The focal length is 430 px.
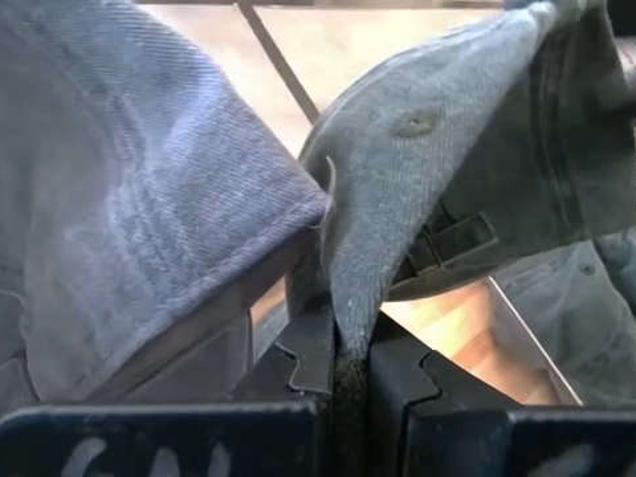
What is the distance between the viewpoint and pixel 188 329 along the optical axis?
120 millimetres

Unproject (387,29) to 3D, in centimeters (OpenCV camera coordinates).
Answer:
(35.2, -106.2, 219.2)

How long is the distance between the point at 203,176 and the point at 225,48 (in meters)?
1.692

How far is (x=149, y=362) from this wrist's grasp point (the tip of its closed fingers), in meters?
0.061

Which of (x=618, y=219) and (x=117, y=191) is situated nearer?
(x=117, y=191)

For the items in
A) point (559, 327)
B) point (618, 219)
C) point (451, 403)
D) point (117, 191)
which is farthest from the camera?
point (559, 327)

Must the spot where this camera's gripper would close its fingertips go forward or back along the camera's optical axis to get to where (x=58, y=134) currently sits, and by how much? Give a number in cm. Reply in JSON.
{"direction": "forward", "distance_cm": 2.3}

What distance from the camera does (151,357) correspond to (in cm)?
12.2

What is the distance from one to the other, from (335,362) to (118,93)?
10.2 cm

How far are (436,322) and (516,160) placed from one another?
202mm

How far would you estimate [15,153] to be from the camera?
138 millimetres

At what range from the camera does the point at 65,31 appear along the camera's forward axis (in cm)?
12.4

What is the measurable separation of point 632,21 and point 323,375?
0.205 m

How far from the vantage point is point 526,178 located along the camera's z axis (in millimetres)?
163

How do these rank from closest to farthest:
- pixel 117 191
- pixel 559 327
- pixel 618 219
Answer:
pixel 117 191 < pixel 618 219 < pixel 559 327

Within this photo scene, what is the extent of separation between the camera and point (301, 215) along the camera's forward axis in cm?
10.6

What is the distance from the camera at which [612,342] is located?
31.0 cm

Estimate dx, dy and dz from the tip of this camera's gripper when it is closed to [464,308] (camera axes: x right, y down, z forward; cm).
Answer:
(11.4, 3.8, 24.8)

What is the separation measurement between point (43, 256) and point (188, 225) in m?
0.058

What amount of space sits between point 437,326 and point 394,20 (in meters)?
2.295

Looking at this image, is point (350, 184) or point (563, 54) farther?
point (563, 54)

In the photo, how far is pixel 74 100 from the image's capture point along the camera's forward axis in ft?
0.423

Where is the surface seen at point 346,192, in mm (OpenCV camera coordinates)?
(7, -11, 103)

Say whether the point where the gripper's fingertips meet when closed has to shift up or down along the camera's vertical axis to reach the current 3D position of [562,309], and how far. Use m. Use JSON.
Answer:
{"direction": "down", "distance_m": 0.031}

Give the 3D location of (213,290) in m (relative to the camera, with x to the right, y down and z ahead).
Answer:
(-0.027, 0.014, 0.112)

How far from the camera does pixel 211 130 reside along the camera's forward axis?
0.373ft
